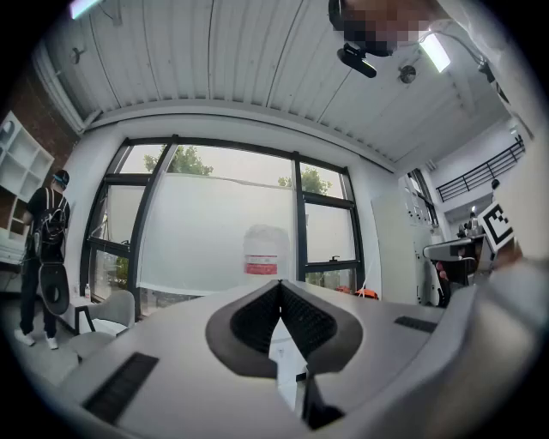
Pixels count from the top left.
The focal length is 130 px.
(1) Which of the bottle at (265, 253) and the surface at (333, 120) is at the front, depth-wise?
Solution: The bottle at (265, 253).
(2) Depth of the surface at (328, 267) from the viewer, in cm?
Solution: Around 135.0 centimetres.
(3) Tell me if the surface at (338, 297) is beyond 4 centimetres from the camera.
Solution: Yep.
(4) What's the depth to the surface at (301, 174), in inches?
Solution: Around 66.6 inches.
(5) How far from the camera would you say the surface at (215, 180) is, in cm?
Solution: Around 134.5 centimetres.
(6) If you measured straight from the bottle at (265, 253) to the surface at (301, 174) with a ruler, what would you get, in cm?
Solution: Around 136.4 centimetres.
